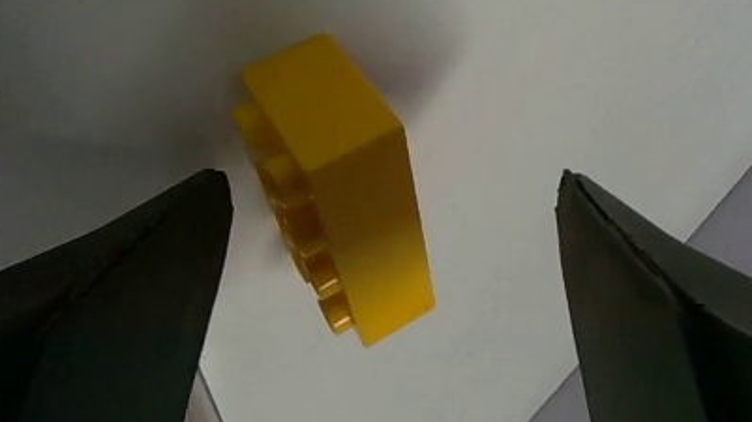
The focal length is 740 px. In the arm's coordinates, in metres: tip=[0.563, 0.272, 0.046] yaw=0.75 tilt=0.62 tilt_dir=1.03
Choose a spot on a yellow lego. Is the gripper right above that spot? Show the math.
Yellow lego: pixel (336, 190)
Spot straight below the gripper: (391, 186)
Error right in the image: about -0.015 m
Error up in the image: about 0.017 m
Image right, in the arm's axes = (cos(yaw), sin(yaw)) = (cos(0.75), sin(0.75)) = (0.732, 0.682)
Image up, in the arm's axes = (-sin(yaw), cos(yaw)) = (-0.682, 0.732)
Move = error right * image right + error up * image up = -0.015 * (0.732, 0.682) + 0.017 * (-0.682, 0.732) = (-0.023, 0.002) m
Target = tip + move = (0.563, 0.272) + (-0.023, 0.002) = (0.540, 0.274) m
Length of the move = sqrt((-0.023)^2 + 0.002^2) = 0.023 m
Lined up (within 0.02 m)? 0.023 >= 0.02, so no
